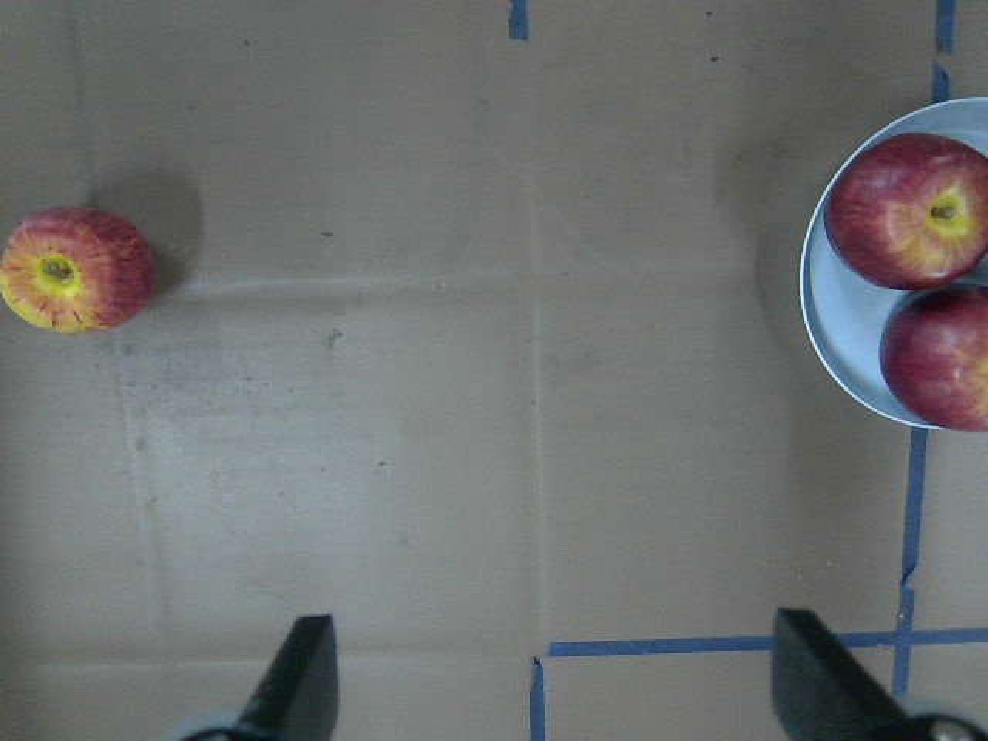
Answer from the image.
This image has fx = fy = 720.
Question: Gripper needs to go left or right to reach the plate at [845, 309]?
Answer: right

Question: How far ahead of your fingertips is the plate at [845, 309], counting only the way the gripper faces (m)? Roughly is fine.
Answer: 0.25

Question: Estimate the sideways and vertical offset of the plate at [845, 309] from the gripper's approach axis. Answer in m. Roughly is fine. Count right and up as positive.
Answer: 0.18, 0.07

